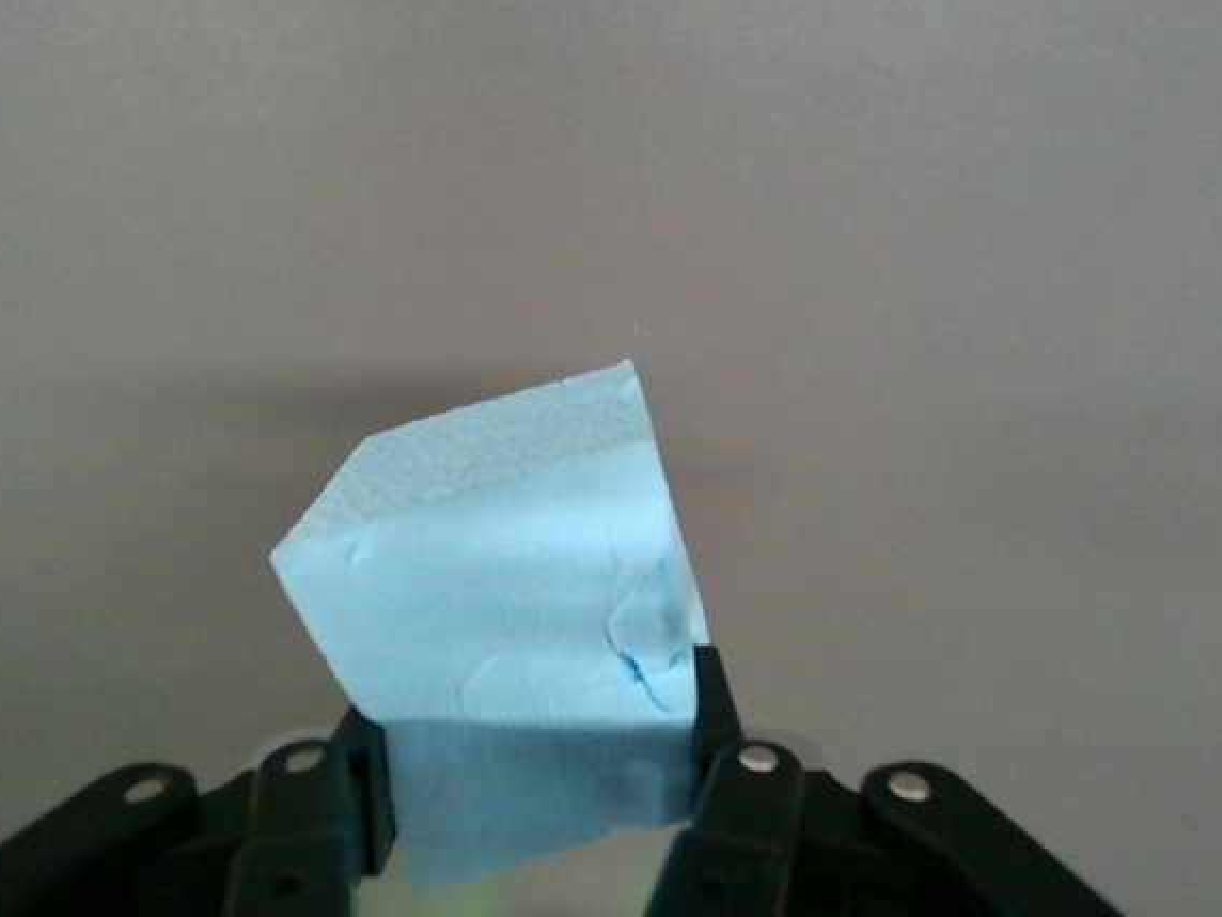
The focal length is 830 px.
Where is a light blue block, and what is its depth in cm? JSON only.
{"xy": [486, 576], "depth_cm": 11.3}
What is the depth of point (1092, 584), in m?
0.476
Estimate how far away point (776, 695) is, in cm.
51.3
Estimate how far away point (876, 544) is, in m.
0.478
